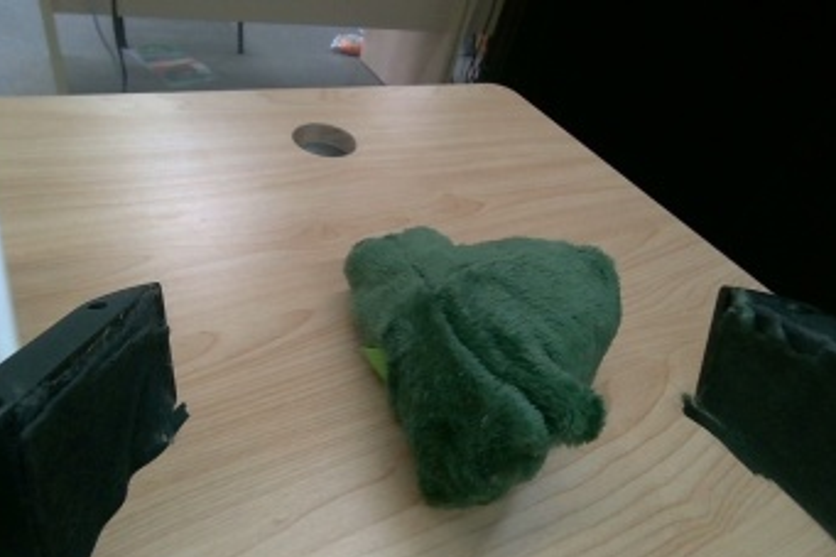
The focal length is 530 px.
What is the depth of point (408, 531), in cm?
20.8
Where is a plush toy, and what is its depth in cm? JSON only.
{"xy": [486, 352], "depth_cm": 19.0}
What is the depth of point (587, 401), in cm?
17.6
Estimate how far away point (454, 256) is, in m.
0.235
